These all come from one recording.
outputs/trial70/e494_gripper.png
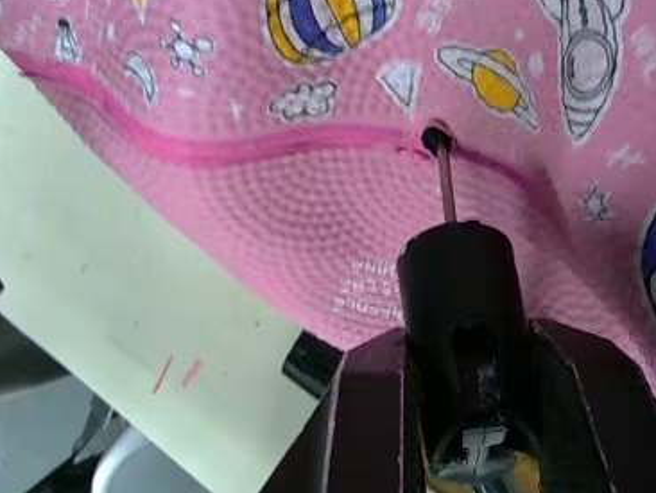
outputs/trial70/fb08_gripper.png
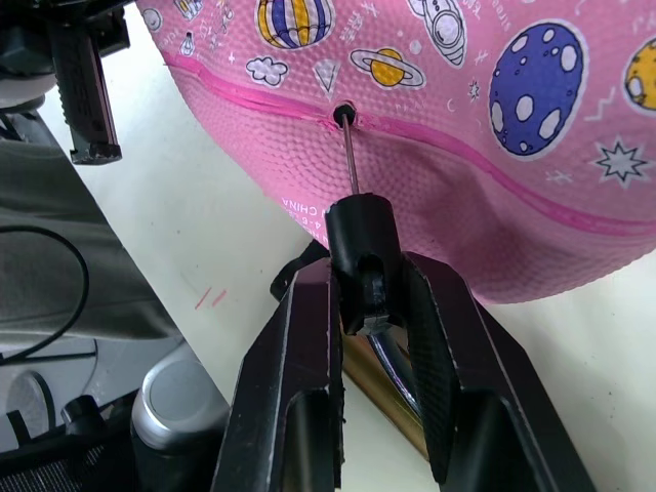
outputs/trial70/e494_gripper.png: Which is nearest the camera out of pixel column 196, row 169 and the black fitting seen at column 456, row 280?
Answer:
the black fitting seen at column 456, row 280
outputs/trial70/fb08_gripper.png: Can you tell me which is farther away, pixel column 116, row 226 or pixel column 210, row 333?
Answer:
pixel column 116, row 226
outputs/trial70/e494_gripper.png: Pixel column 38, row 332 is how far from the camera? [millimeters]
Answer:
305 mm
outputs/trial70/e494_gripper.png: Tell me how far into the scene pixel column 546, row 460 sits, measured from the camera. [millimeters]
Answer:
84 mm
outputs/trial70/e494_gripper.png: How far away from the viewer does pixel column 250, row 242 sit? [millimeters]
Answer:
130 mm
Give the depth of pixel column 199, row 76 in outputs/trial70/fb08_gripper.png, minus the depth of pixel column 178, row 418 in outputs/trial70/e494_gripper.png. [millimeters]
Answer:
-148 mm
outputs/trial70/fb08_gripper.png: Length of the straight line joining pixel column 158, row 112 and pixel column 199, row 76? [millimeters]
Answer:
193 mm
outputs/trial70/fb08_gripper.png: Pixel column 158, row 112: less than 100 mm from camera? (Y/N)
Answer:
N
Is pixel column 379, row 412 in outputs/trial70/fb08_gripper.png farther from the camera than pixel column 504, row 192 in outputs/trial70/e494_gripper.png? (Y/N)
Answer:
Y
